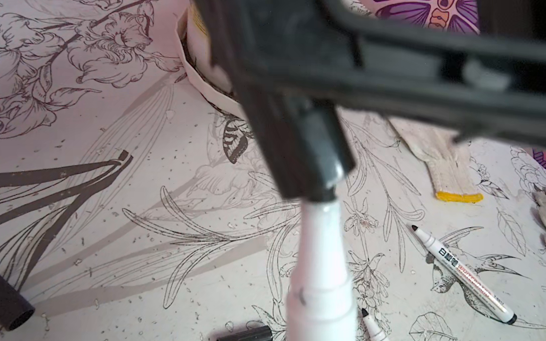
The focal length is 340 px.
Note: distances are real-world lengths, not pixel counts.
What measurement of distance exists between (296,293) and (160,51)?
0.330m

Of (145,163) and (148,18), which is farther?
(148,18)

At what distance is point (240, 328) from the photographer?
232mm

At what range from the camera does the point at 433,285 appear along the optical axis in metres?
0.297

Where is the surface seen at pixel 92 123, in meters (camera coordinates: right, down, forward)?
(-0.135, -0.034, 0.281)

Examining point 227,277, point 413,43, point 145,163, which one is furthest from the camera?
point 145,163

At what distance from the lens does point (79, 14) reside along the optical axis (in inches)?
13.26

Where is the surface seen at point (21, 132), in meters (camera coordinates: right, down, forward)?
(-0.171, -0.025, 0.260)

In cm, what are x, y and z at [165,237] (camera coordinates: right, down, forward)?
(-7.4, 4.4, 25.0)

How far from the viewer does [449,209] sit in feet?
1.178

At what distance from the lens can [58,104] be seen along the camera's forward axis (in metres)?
0.281

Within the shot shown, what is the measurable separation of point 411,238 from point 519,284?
141 mm

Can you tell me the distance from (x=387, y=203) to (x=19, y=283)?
11.36 inches

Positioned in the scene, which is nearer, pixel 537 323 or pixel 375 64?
pixel 375 64

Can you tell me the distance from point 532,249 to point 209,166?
1.263 ft

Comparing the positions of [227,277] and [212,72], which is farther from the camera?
[212,72]

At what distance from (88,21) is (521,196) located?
1.763 ft

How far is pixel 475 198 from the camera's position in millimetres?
372

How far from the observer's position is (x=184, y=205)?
0.266 metres

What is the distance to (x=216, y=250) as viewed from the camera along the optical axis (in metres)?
0.255

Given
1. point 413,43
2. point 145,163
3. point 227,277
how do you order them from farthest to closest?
point 145,163, point 227,277, point 413,43

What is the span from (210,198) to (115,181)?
0.217 ft

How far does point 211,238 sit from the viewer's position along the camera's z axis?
25.9 centimetres
